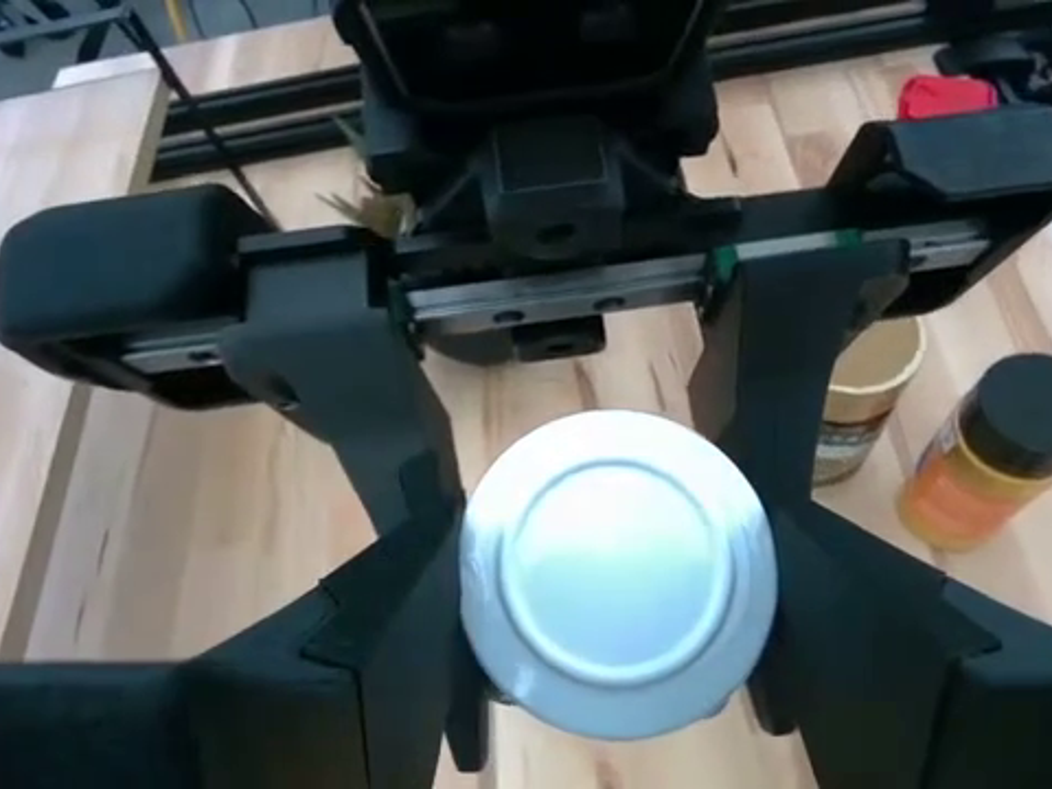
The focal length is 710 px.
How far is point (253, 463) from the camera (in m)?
0.430
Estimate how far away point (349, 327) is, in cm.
11.8
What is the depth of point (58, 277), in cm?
11.5
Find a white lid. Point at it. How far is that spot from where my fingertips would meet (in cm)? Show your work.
Where the fingertips would meet: at (616, 525), depth ≈ 11.0 cm
White lid: at (616, 575), depth ≈ 9.6 cm
Ahead = object depth − fingertip depth = 9.6 − 11.0 = -1.4 cm
Right of the fingertips ≈ -0.1 cm
Down from the fingertips ≈ 0.4 cm
Distance = √(ahead² + right² + down²) = √((-1.4)² + (-0.1)² + 0.4²) = 1.5 cm
